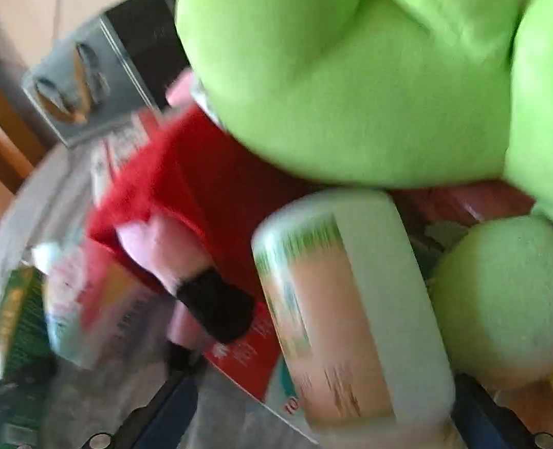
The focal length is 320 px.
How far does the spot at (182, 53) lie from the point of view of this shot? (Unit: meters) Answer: around 0.402 meters
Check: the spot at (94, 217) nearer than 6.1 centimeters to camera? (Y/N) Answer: N
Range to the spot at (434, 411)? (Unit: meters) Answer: around 0.063 meters
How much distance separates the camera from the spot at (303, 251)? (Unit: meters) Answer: around 0.083 meters
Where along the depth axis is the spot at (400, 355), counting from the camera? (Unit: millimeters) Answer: around 69 millimeters
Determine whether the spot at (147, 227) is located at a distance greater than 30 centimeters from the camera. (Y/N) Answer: N
